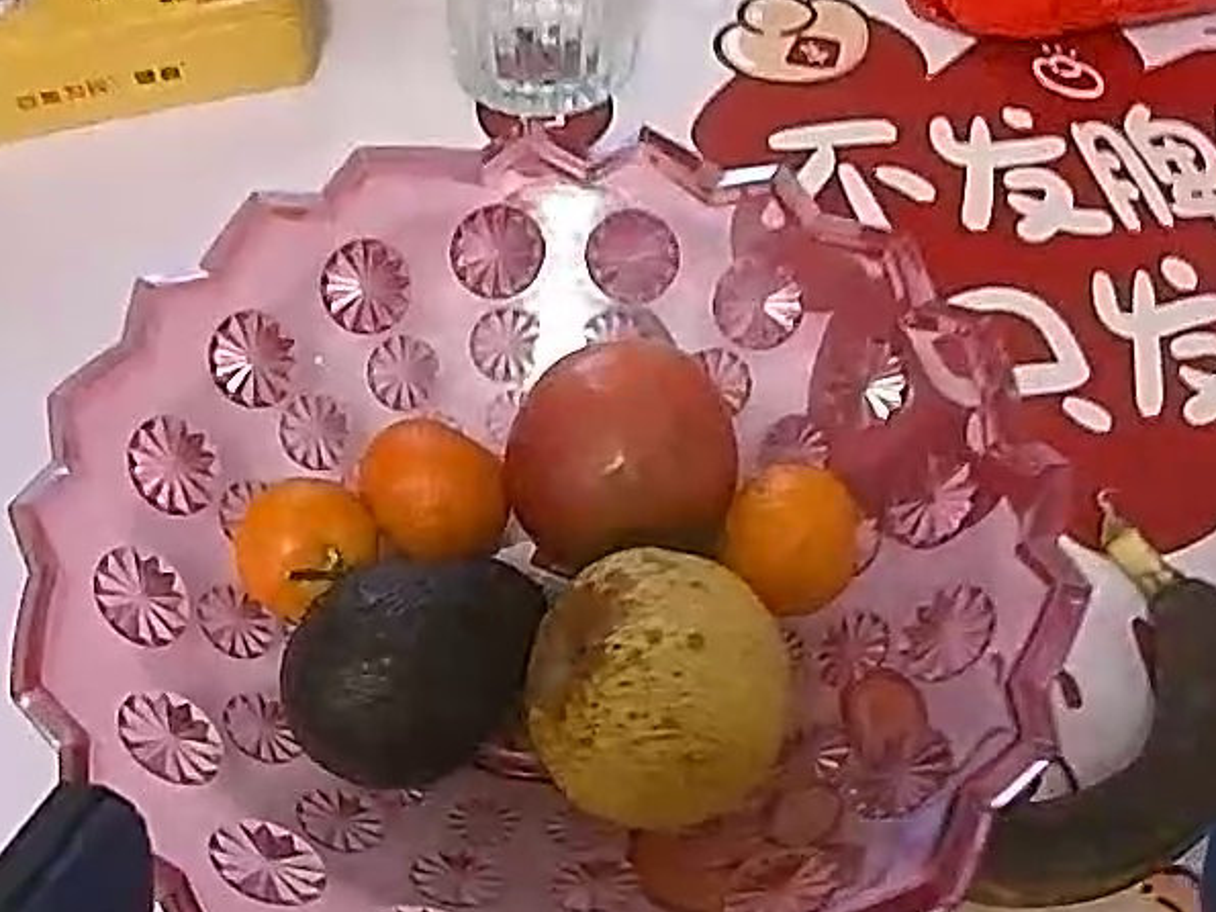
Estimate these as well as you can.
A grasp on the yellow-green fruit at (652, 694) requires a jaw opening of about 2.5in.
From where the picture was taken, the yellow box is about 18.3in away.
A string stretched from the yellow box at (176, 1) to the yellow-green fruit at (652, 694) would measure 14.1in.
